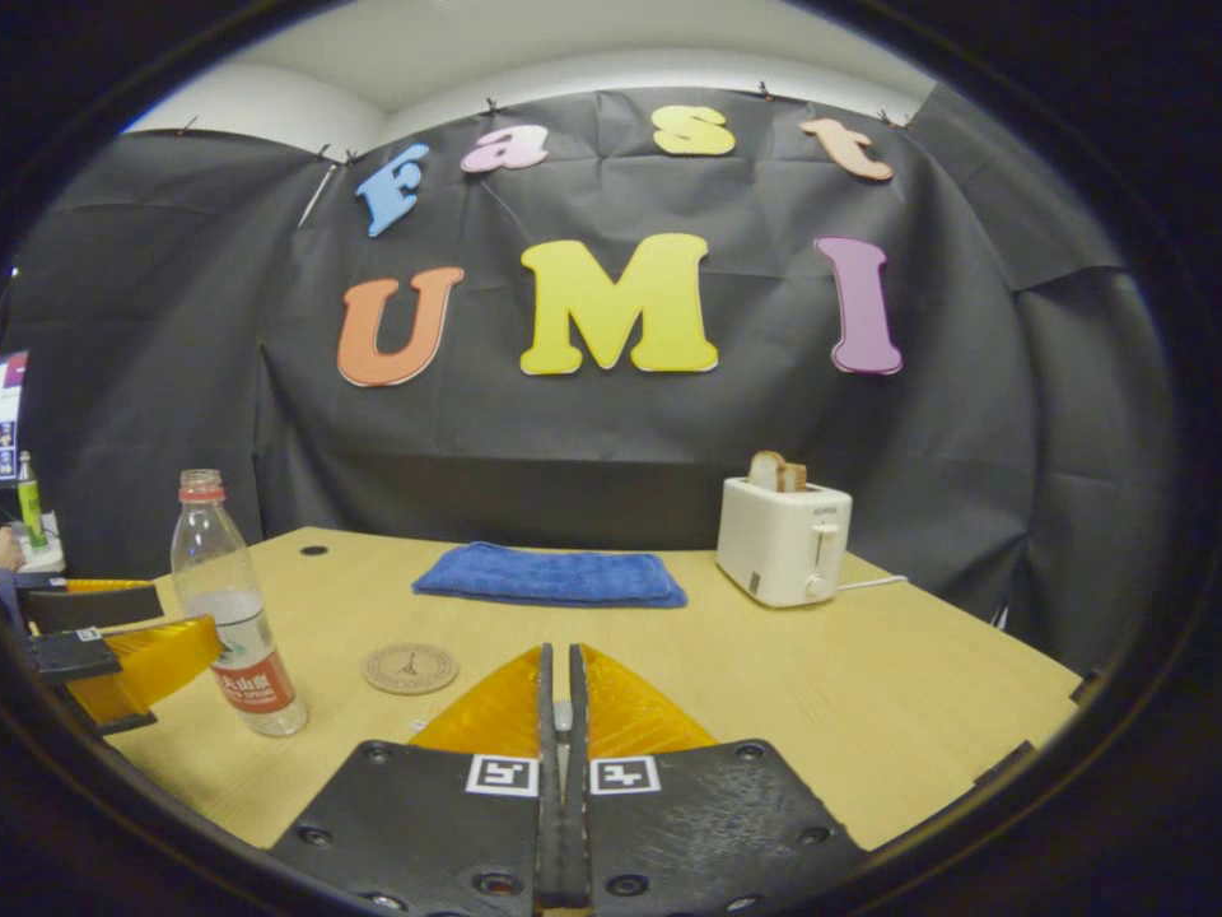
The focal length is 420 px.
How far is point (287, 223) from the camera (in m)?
0.696
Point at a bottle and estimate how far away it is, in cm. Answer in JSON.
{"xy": [238, 624], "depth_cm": 19.2}
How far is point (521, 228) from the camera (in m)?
0.709
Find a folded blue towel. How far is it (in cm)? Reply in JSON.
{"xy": [547, 575], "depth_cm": 57.1}
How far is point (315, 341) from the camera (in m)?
0.819
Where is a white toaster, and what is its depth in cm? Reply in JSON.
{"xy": [780, 541], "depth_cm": 46.5}
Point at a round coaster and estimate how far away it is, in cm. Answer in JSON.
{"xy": [411, 665], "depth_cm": 34.4}
